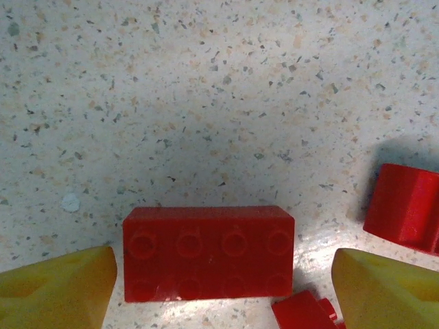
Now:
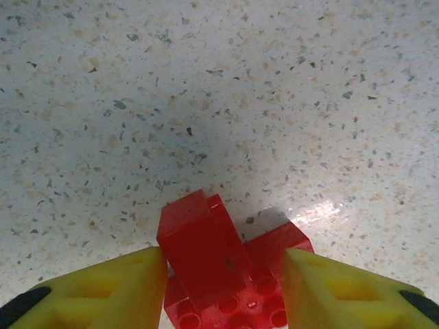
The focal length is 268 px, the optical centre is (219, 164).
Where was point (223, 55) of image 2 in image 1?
[335, 171]
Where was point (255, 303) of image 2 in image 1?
moved
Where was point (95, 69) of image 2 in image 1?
[224, 183]
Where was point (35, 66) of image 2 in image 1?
[174, 180]
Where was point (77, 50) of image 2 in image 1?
[211, 167]
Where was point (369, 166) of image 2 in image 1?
out of view
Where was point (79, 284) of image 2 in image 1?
on the gripper
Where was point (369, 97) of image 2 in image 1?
out of view
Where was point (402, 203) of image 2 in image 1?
out of view
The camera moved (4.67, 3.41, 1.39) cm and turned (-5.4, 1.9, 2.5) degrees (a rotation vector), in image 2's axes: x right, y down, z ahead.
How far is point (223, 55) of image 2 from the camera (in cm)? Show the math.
In image 1: (335, 171)
Lens distortion: small
Without the rotation = (335, 171) rotated by (5.4, -1.9, -2.5) degrees = (325, 141)
Shift in x = 325 - 223 = 102 px
Pixels from centre = 325 - 219 = 106 px
Depth = (focal length * move right - pixels from centre * move ahead) / shift = (268 * 4.67 - 106 * 1.39) / 102 = (1251.56 - 147.34) / 102 = 1104.22 / 102 = 10.8 cm
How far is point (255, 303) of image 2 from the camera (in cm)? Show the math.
In image 1: it moved, so can't triangulate
Estimated depth: about 10.8 cm
